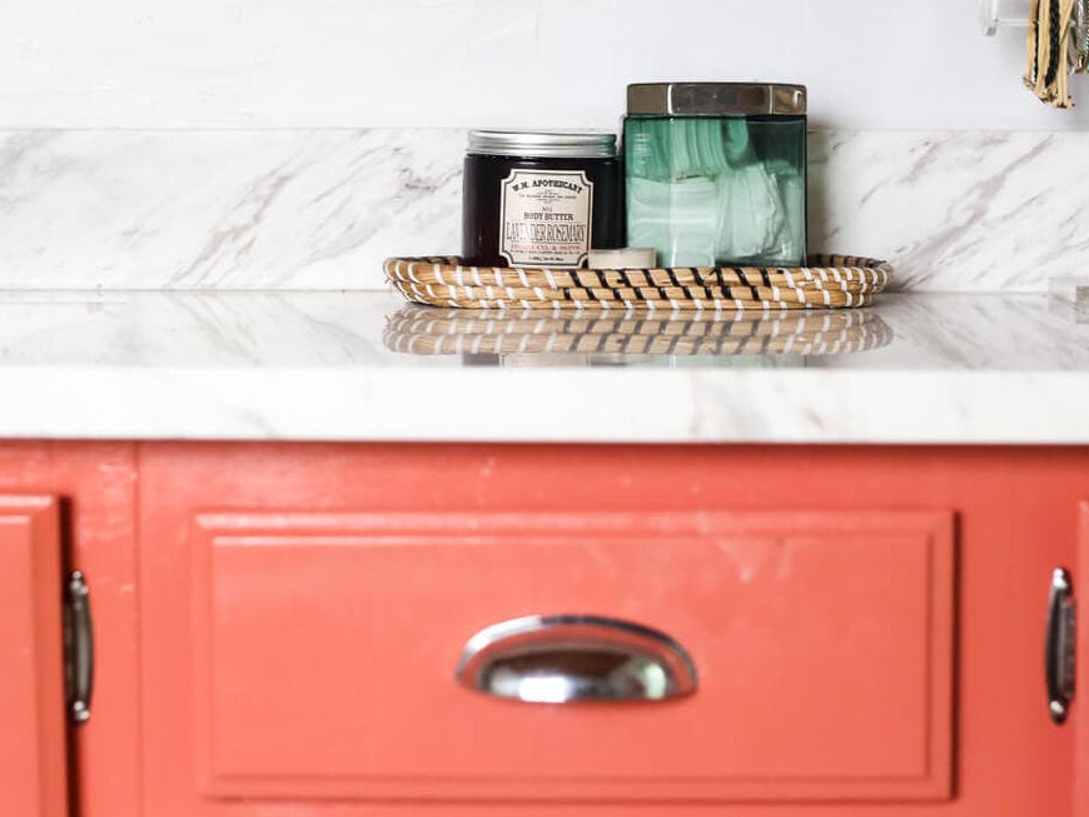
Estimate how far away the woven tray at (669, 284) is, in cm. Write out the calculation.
Edge pixels: (386, 281), (889, 281)
Real size ≈ 31.7 cm
Apparent size = 889 - 386 = 503 px
Focal length ≈ 1450 px
Depth = focal length · real size / apparent size = 1450 · 31.7 / 503 = 91.4 cm
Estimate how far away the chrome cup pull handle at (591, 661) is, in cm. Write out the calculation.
Edge pixels: (456, 670), (693, 662)
Real size ≈ 10.4 cm
Apparent size = √((693 - 456)² + (670 - 662)²) = 237 px
Depth = focal length · real size / apparent size = 1450 · 10.4 / 237 = 63.6 cm
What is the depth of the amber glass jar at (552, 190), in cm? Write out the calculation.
Edge pixels: (462, 201), (624, 201)
Real size ≈ 10.7 cm
Apparent size = 624 - 462 = 162 px
Depth = focal length · real size / apparent size = 1450 · 10.7 / 162 = 95.8 cm
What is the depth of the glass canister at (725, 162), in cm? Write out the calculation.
Edge pixels: (623, 170), (807, 170)
Real size ≈ 12.3 cm
Apparent size = 807 - 623 = 184 px
Depth = focal length · real size / apparent size = 1450 · 12.3 / 184 = 96.9 cm
